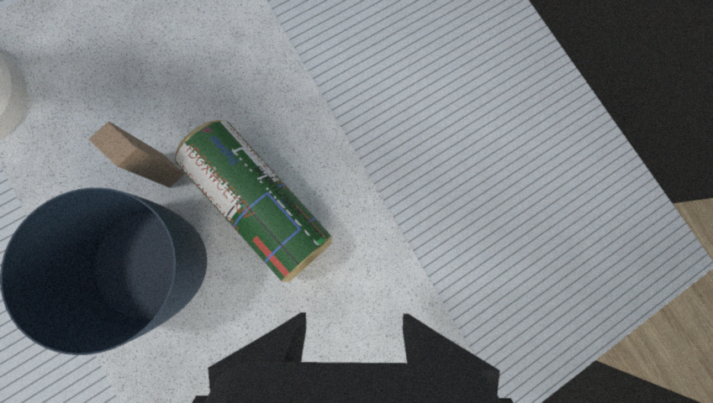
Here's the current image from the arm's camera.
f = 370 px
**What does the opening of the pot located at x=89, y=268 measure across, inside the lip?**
0.099 m

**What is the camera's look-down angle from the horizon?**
81°

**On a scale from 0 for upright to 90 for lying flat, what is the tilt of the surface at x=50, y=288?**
3°

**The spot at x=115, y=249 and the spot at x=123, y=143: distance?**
0.113 m

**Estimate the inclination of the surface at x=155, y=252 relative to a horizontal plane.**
0°

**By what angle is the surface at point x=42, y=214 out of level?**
90°

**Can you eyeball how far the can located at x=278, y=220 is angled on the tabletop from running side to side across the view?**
48°

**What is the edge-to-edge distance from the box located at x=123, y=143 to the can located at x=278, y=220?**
0.005 m

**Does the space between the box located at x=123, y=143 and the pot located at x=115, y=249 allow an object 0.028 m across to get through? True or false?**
false

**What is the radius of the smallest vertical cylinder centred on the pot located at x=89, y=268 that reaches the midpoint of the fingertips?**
0.160 m

